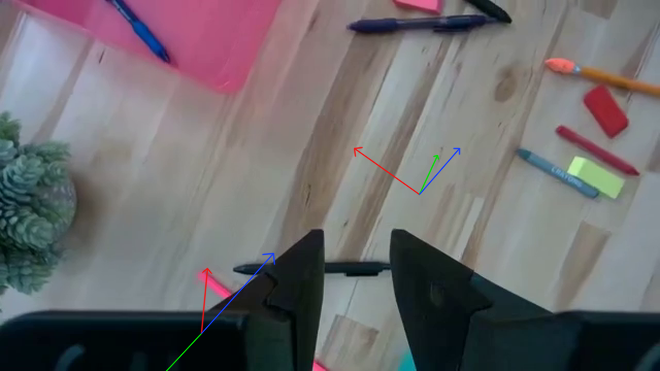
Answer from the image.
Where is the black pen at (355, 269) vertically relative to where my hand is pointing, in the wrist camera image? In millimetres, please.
down by 122
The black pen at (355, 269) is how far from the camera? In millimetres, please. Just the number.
312
